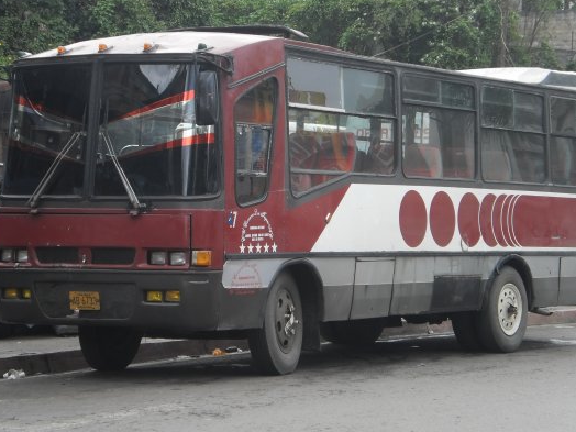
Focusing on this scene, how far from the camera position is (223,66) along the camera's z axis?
955cm

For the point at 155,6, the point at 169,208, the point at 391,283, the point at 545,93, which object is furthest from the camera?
the point at 155,6

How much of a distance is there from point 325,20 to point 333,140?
90.8ft

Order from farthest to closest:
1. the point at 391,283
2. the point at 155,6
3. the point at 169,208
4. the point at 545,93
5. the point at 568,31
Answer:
the point at 568,31 > the point at 155,6 > the point at 545,93 > the point at 391,283 > the point at 169,208

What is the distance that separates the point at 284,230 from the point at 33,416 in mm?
3043

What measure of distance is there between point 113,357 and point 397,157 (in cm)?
350

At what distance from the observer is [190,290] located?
365 inches

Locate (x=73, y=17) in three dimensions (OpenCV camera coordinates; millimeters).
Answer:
(-5834, -5401, 31192)

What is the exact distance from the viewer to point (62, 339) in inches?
498

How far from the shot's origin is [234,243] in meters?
9.60

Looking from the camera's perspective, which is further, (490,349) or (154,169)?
(490,349)

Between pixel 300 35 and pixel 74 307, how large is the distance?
3557mm

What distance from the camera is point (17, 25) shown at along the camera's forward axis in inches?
1149

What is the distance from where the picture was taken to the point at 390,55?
3727 centimetres

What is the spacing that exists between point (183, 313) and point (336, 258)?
211cm

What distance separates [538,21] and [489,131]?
102 feet

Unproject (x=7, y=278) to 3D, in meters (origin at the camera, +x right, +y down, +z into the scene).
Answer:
(-2.40, 0.54, 9.85)

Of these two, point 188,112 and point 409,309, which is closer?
point 188,112

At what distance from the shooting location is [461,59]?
1425 inches

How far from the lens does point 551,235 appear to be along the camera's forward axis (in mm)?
14036

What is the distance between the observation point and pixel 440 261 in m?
12.3

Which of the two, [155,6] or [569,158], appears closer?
[569,158]

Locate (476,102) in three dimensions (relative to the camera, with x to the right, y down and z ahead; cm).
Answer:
(215, -129, 1312)
